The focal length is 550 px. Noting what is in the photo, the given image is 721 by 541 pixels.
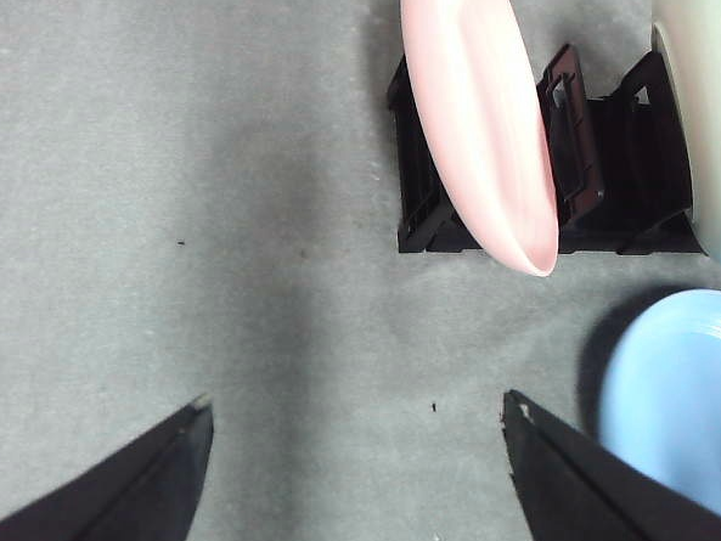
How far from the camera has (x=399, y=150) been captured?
37.7 cm

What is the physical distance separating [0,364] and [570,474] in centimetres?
30.6

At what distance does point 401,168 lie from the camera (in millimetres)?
373

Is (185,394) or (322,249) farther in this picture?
(322,249)

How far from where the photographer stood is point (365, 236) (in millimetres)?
360

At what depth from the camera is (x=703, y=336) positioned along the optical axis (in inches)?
15.01

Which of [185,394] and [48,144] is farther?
[48,144]

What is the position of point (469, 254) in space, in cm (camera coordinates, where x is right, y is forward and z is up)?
(7.4, 37.2, 1.1)

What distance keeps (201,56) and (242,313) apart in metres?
0.180

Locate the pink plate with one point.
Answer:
(479, 119)

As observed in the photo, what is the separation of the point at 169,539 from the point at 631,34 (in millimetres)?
510

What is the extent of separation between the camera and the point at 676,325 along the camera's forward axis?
371mm

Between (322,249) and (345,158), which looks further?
(345,158)

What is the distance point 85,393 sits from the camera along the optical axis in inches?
11.74

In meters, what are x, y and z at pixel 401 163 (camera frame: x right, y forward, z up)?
(0.028, 0.375, 0.073)

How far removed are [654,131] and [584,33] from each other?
0.123 metres

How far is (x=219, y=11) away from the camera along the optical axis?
389 mm

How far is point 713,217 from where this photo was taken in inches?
12.10
